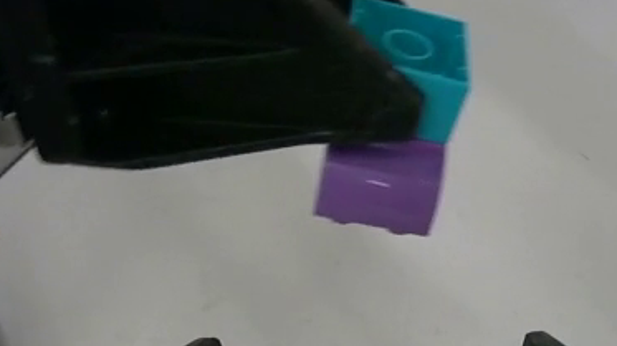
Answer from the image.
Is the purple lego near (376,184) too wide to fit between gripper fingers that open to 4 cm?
no
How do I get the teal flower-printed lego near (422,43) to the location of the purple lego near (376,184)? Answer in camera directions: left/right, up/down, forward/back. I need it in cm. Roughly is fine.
left by 1 cm, down by 4 cm, back by 0 cm
